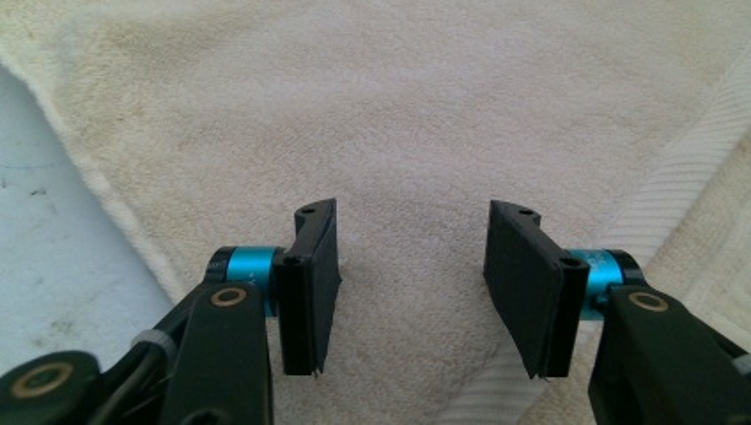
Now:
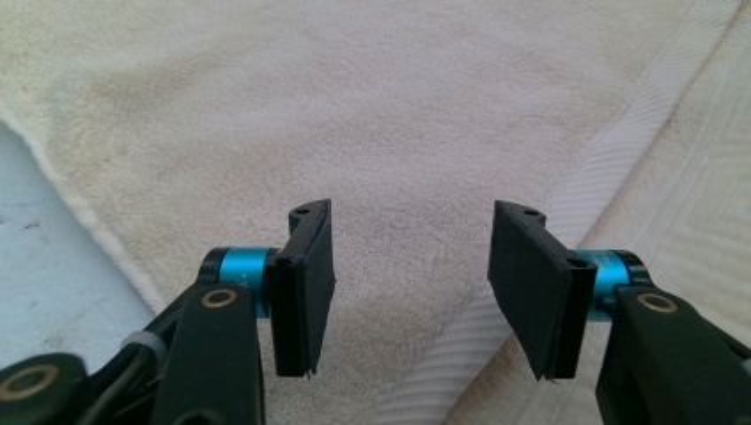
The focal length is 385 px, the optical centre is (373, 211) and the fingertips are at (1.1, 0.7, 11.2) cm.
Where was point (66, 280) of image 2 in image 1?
[76, 257]
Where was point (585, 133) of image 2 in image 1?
[657, 139]
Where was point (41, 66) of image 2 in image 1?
[51, 12]
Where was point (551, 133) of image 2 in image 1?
[619, 136]
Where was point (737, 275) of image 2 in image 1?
out of view
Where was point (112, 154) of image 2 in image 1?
[127, 114]
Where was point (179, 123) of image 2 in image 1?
[204, 87]
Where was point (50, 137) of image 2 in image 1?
[58, 84]
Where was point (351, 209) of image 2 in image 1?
[397, 203]
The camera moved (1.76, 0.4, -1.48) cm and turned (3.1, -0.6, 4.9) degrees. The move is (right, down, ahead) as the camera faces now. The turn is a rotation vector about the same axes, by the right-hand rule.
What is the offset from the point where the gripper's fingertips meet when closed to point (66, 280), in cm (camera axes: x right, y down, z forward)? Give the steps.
Same point in image 1: (76, 257)
Lens distortion: small
Corrected for the turn = (76, 257) rotated by (-3.1, 0.6, -4.9) degrees = (85, 303)
Disparity in y = 303 − 280 = 23 px
Pixels from centre = 303 − 211 = 92 px
Depth = (focal length × move down − pixels from centre × move ahead) / disparity = (385 × 0.4 − 92 × (-1.48)) / 23 = (154 − (-136.16)) / 23 = 290.16 / 23 = 12.6 cm
Right of the camera ≈ -10.2 cm
Down from the camera ≈ 2.3 cm
Offset = (right, down, depth) − fingertips = (-10.2, 2.3, 12.6) − (1.1, 0.7, 11.2) = (-11.3, 1.6, 1.4) cm
Between the fingers? no
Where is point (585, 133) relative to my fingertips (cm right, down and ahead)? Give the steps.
Same point in image 1: (657, 139)
Lens distortion: small
Corrected for the turn = (657, 139) rotated by (-3.1, 0.6, -4.9) degrees = (654, 136)
Disparity in x = 654 − 585 = 69 px
Pixels from centre = 654 − 373 = 281 px
Depth = (focal length × move right − pixels from centre × move ahead) / disparity = (385 × 1.76 − 281 × (-1.48)) / 69 = (677.6 − (-415.88)) / 69 = 1093.48 / 69 = 15.8 cm
Right of the camera = (x − centre x) × depth / focal length = (585 − 373) × 15.8 / 385 = 8.7 cm
Down from the camera = (y − centre y) × depth / focal length = (133 − 211) × 15.8 / 385 = -3.2 cm
Offset = (right, down, depth) − fingertips = (8.7, -3.2, 15.8) − (1.1, 0.7, 11.2) = (7.6, -3.9, 4.6) cm
Between the fingers? no
